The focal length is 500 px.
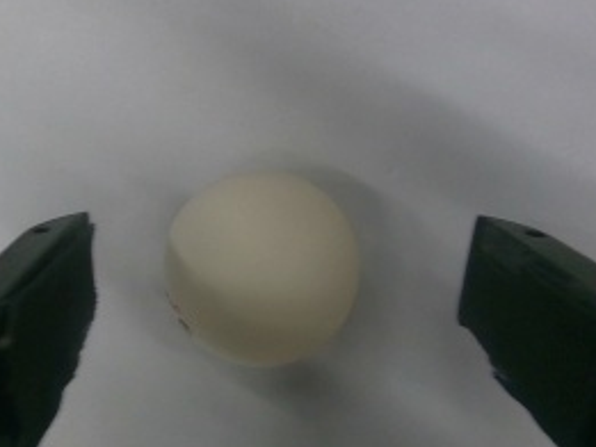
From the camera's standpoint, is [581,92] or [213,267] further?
[581,92]

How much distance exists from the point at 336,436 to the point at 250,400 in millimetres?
24

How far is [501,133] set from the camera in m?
0.135

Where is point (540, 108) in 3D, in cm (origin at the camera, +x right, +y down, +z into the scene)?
(6.1, -3.0, 13.7)

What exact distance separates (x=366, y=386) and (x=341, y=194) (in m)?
0.049

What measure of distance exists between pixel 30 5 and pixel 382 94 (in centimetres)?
9.5

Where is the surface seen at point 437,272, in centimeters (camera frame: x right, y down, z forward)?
(3.5, 1.2, 13.2)

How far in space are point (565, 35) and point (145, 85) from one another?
4.31 inches

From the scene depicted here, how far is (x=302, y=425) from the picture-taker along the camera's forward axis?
0.416 feet

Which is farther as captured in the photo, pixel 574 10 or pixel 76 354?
pixel 574 10

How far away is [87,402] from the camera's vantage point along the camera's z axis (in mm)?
120

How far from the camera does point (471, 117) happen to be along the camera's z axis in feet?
0.441

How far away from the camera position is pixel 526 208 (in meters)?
0.135

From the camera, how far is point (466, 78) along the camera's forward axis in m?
0.134

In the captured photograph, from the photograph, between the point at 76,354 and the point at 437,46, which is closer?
the point at 76,354

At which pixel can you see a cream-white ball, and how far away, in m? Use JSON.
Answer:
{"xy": [263, 270], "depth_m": 0.089}

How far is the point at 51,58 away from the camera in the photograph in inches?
4.76

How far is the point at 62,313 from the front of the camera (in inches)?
3.02
